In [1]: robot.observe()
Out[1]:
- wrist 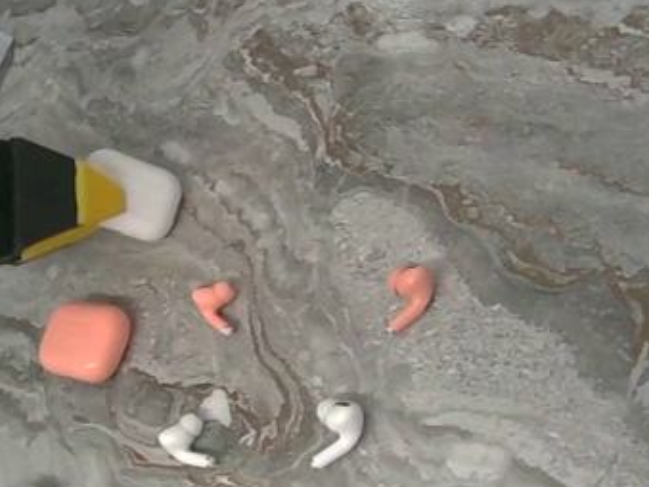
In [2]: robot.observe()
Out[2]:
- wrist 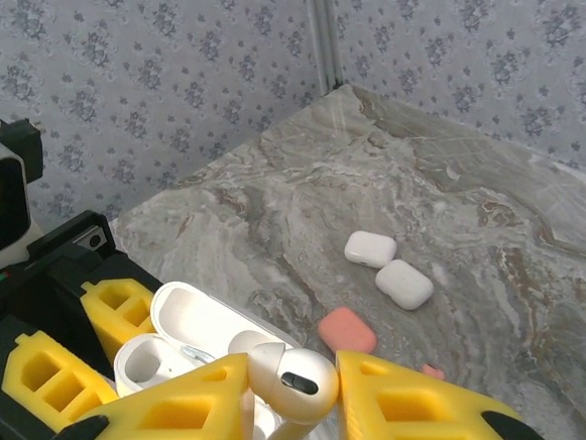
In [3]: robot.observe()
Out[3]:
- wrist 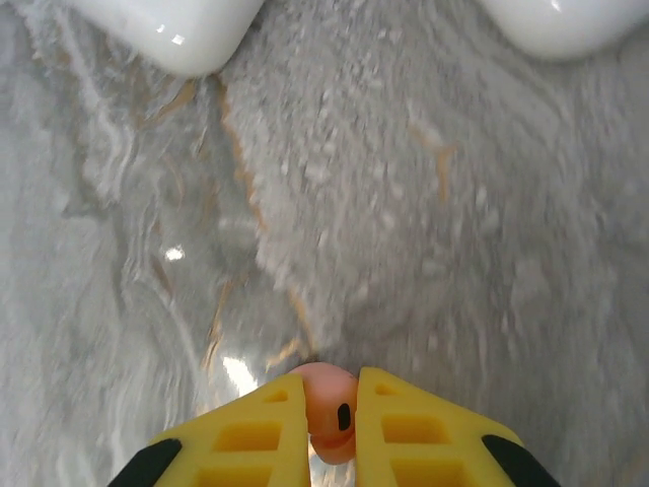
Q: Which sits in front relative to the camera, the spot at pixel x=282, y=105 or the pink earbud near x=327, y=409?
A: the pink earbud near x=327, y=409
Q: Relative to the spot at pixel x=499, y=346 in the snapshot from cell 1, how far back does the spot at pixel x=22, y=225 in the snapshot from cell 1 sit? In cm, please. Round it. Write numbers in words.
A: five centimetres
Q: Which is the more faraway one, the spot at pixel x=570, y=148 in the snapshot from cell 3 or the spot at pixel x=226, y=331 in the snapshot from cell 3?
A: the spot at pixel x=226, y=331 in the snapshot from cell 3
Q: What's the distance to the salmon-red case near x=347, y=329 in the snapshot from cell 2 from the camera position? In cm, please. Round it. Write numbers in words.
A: forty centimetres
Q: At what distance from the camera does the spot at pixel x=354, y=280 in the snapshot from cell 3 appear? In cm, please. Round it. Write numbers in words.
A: ten centimetres
